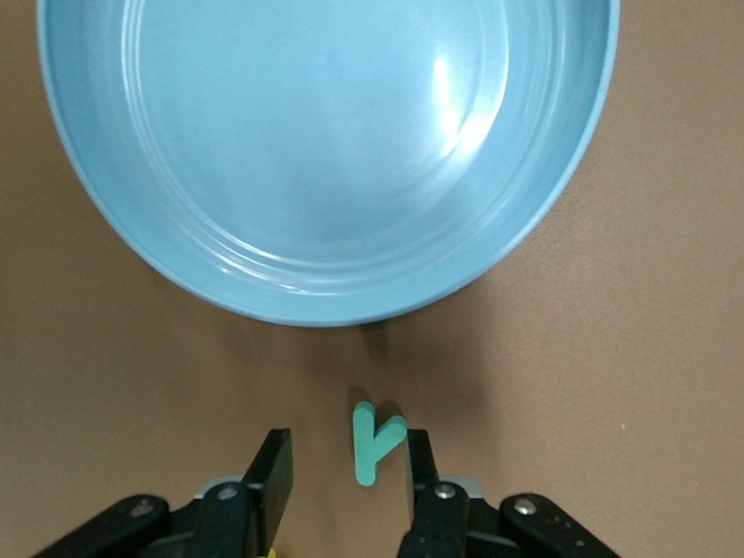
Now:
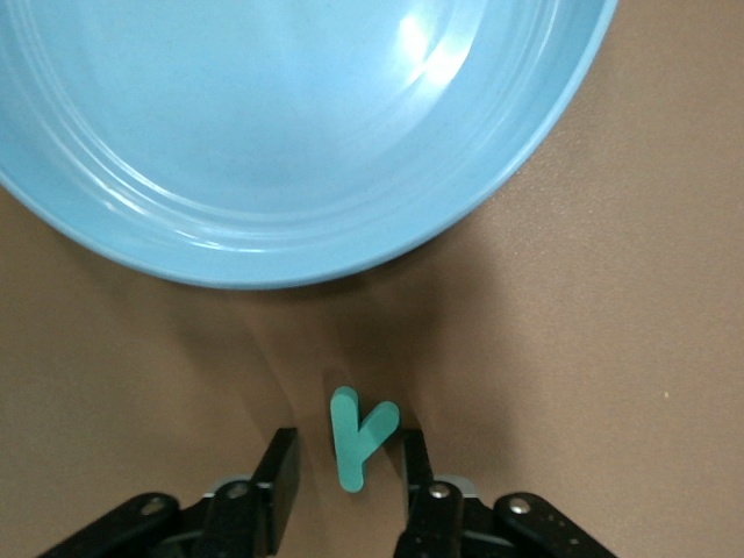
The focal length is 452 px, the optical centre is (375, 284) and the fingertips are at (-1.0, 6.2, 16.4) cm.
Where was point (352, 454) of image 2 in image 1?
[367, 456]
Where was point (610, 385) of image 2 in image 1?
[578, 415]
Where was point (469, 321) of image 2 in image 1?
[468, 358]
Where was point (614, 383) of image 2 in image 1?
[581, 414]
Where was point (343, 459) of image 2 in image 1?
[360, 459]
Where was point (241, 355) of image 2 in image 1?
[282, 372]
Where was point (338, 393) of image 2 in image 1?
[359, 406]
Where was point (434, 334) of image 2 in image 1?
[439, 366]
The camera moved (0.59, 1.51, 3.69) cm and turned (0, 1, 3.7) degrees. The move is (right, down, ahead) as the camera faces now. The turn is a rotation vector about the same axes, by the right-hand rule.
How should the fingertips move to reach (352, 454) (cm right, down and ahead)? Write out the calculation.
Match in image 1: (367, 456)
Lens distortion: small
Corrected for the turn = (367, 456) rotated by (0, -1, -3.7) degrees = (370, 456)
Disparity in x = 370 − 352 = 18 px
Pixels from centre = 370 − 375 = -5 px
Depth = (focal length × move right − pixels from centre × move ahead) ÷ disparity = (452 × 0.59 − (-5) × 3.69) ÷ 18 = (266.68 − (-18.45)) ÷ 18 = 285.13 ÷ 18 = 15.8 cm
Right of the camera = (x − centre x) × depth ÷ focal length = (352 − 375) × 15.8 ÷ 452 = -0.8 cm
Down from the camera = (y − centre y) × depth ÷ focal length = (454 − 284) × 15.8 ÷ 452 = 5.9 cm
Offset = (right, down, depth) − fingertips = (-0.8, 5.9, 15.8) − (-1.0, 6.2, 16.4) = (0.2, -0.3, -0.6) cm
Would closing now pinch that exact spot? yes
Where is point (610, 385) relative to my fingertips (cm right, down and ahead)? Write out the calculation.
Match in image 1: (578, 415)
Lens distortion: small
Corrected for the turn = (578, 415) rotated by (0, -1, -3.7) degrees = (577, 401)
Disparity in x = 577 − 610 = -33 px
Pixels from centre = 577 − 375 = 202 px
Depth = (focal length × move right − pixels from centre × move ahead) ÷ disparity = (452 × 0.59 − 202 × 3.69) ÷ (-33) = (266.68 − 745.38) ÷ (-33) = -478.7 ÷ (-33) = 14.5 cm
Right of the camera = (x − centre x) × depth ÷ focal length = (610 − 375) × 14.5 ÷ 452 = 7.5 cm
Down from the camera = (y − centre y) × depth ÷ focal length = (385 − 284) × 14.5 ÷ 452 = 3.2 cm
Offset = (right, down, depth) − fingertips = (7.5, 3.2, 14.5) − (-1.0, 6.2, 16.4) = (8.5, -3.0, -1.9) cm
Would closing now pinch that exact spot? no
